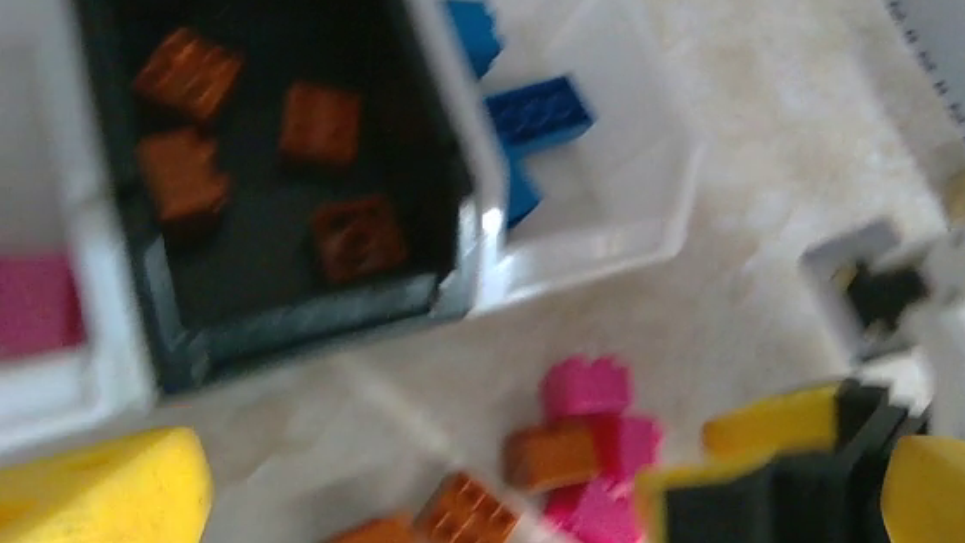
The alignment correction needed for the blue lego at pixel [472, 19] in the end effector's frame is 0.038 m left and 0.011 m up.
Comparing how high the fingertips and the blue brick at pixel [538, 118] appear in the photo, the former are lower.
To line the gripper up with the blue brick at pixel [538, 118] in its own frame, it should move 0.004 m left and 0.038 m down.
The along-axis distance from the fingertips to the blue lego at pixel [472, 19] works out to 0.291 m.
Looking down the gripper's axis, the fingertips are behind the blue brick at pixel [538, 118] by 0.277 m.
